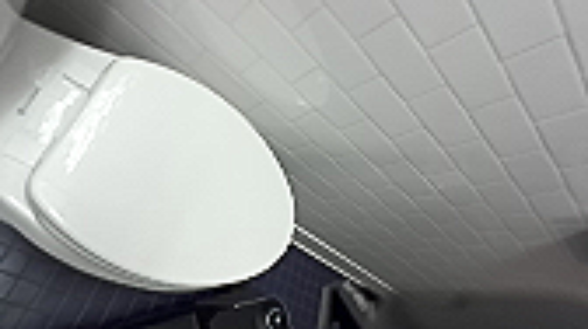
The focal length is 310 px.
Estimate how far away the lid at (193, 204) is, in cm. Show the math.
Physical span ≈ 39.9 cm
Edge pixels: (79, 120), (271, 262)
Span in the image = sqrt((271 - 79)^2 + (262 - 120)^2) = 239 px
Depth = focal length * physical span / span in the image = 310 * 39.9 / 239 = 51.8 cm
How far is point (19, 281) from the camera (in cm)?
72.4
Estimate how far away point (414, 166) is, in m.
0.706
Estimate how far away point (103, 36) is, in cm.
62.9
